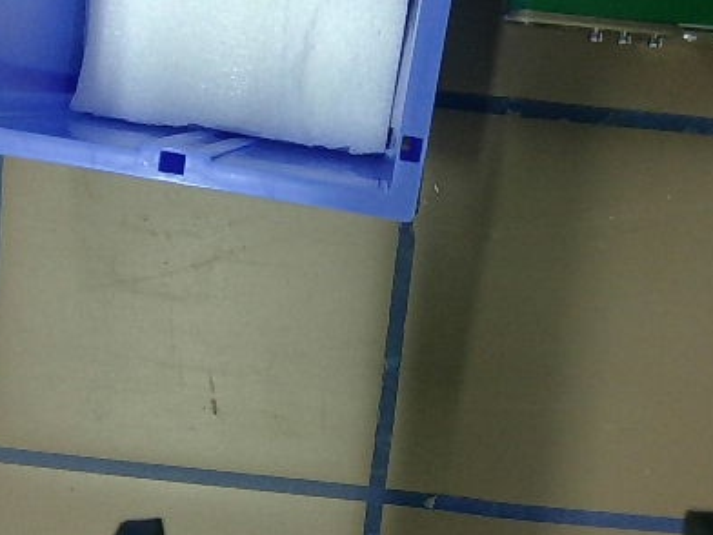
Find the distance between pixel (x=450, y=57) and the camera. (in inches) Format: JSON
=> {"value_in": 18.2}
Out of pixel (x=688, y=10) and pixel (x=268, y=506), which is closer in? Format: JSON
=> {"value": "pixel (x=688, y=10)"}
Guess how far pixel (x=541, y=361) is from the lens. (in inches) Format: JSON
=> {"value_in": 19.8}
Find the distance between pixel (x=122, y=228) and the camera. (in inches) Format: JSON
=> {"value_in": 19.2}
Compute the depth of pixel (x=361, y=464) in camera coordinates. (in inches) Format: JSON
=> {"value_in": 20.4}
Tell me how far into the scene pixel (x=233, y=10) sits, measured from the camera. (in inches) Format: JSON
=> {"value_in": 16.9}
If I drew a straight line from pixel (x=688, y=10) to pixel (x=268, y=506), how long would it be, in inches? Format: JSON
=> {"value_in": 14.3}
